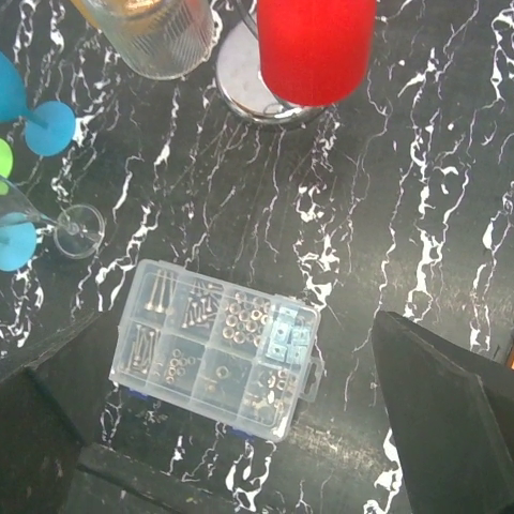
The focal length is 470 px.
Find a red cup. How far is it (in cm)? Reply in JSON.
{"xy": [316, 32], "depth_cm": 27.8}
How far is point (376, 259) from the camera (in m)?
0.485
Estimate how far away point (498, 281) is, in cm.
45.5
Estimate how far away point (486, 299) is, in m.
0.455
